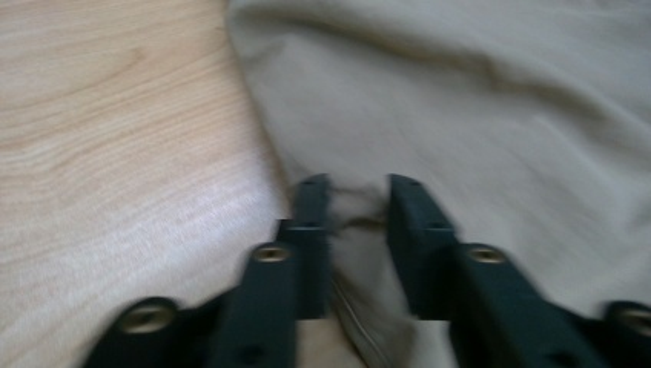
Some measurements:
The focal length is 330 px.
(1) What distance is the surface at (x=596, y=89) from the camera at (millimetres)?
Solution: Approximately 171 millimetres.
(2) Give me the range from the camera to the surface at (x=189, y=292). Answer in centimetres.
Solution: Approximately 11.2 centimetres.
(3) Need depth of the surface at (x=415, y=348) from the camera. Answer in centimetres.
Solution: Approximately 9.1 centimetres.
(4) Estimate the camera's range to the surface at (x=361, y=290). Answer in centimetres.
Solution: Approximately 9.7 centimetres.
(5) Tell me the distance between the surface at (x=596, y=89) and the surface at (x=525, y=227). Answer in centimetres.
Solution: Approximately 10.5 centimetres.
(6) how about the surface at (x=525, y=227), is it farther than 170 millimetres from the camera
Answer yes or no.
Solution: No.
